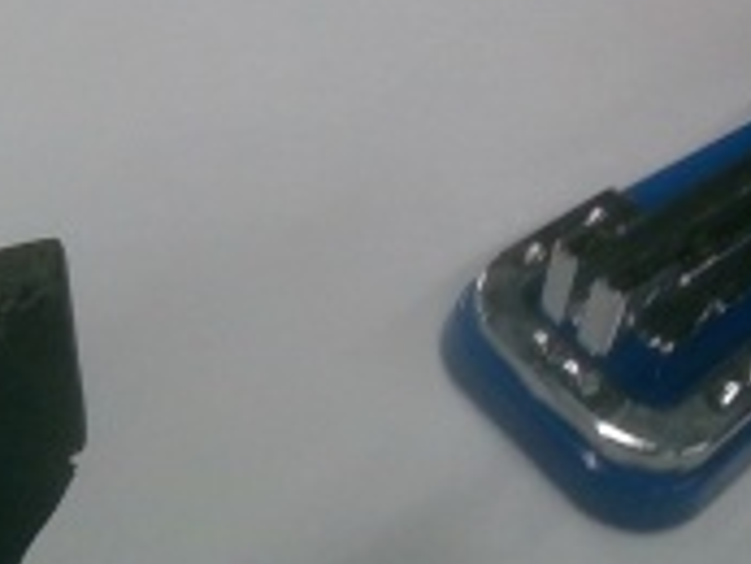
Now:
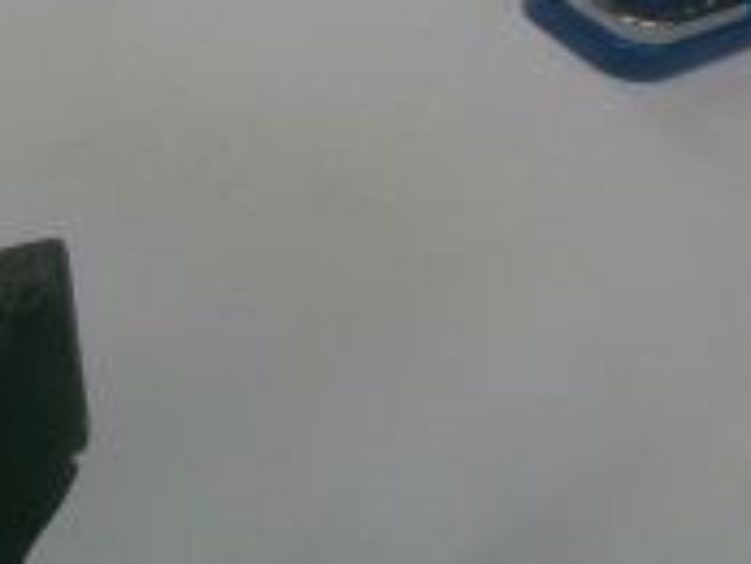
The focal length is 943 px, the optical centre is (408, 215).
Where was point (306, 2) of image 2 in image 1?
hidden
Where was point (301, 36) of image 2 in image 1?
hidden
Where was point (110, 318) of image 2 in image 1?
out of view
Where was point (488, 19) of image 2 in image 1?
[380, 398]
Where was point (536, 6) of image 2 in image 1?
[459, 369]
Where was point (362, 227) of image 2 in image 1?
out of view
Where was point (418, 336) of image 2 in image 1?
out of view
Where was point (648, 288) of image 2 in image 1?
out of view
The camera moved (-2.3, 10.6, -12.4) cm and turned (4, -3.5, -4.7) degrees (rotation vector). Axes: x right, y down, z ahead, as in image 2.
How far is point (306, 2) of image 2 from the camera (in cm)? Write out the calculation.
Match in image 1: hidden, so can't triangulate
Depth by eye ≈ 29.4 cm
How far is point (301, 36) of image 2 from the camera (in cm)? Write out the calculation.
Match in image 1: hidden, so can't triangulate
Depth by eye ≈ 27.8 cm
